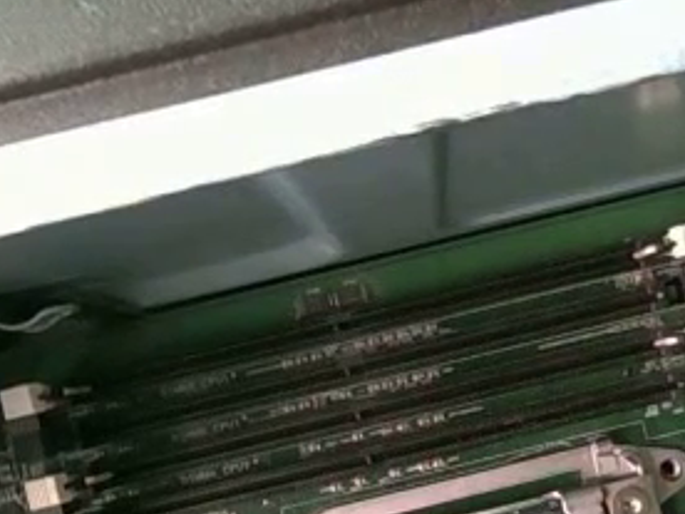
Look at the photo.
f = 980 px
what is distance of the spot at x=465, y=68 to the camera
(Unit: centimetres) 8.0 cm.
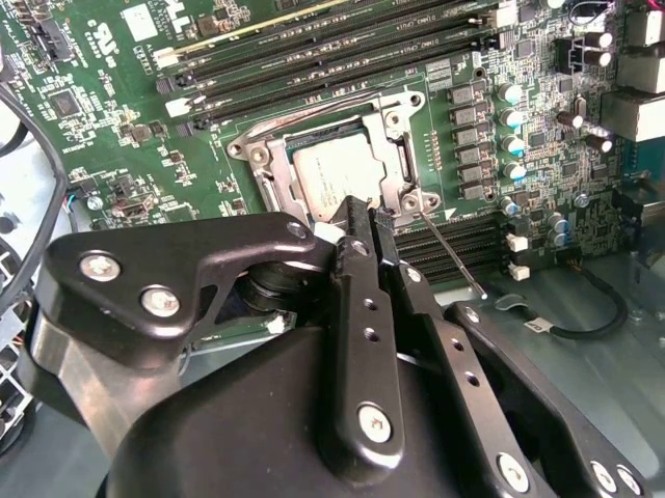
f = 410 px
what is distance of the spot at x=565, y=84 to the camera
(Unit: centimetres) 19.9 cm.
